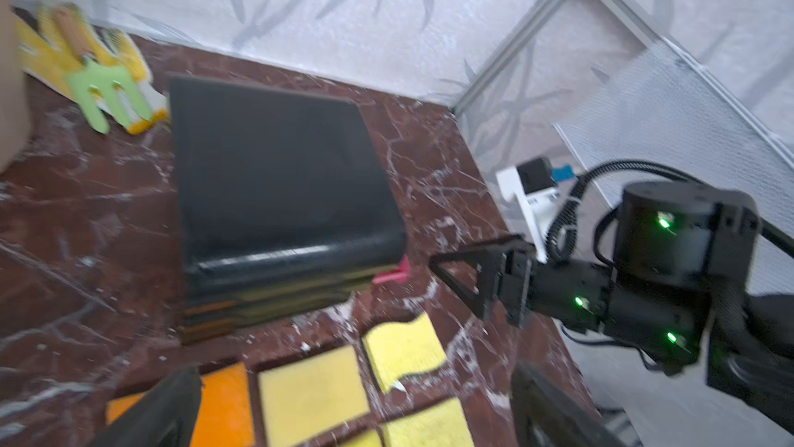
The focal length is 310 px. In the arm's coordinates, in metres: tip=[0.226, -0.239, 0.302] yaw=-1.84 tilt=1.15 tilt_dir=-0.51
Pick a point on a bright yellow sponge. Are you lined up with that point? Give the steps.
Bright yellow sponge: at (405, 349)
Spot straight below the gripper: (220, 421)
Error right in the image ~ 0.217 m
Error up in the image ~ 0.079 m
Image right, in the arm's axes = (cos(yaw), sin(yaw)) = (cos(-1.84), sin(-1.84)) = (-0.266, -0.964)
Image up, in the arm's axes = (-sin(yaw), cos(yaw)) = (0.964, -0.266)
Move = error right * image right + error up * image up = 0.217 * (-0.266, -0.964) + 0.079 * (0.964, -0.266) = (0.018, -0.230) m
Goal = tip + move = (0.226, -0.239) + (0.018, -0.230) = (0.244, -0.469) m
Distance to move = sqrt(0.018**2 + (-0.230)**2) = 0.231 m
Lined up (within 0.02 m)? 0.231 >= 0.02, so no
